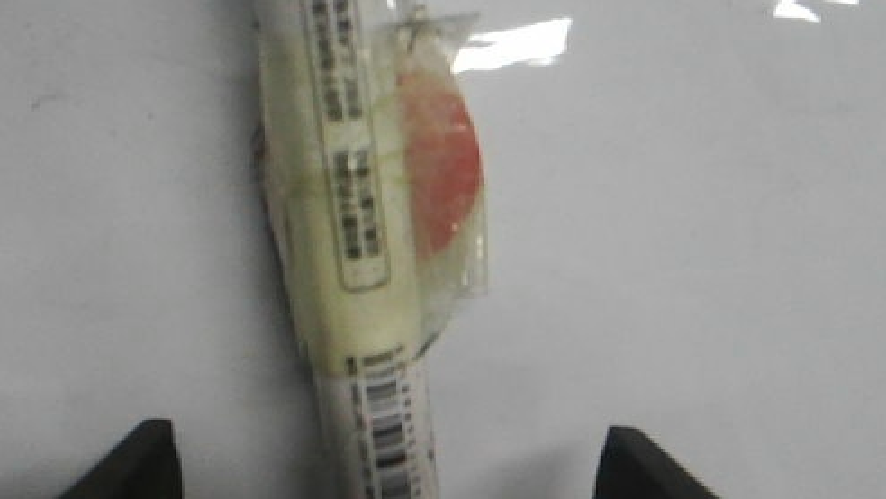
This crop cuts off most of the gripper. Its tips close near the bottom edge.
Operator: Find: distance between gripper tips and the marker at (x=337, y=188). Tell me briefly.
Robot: Something like 4.3 cm.
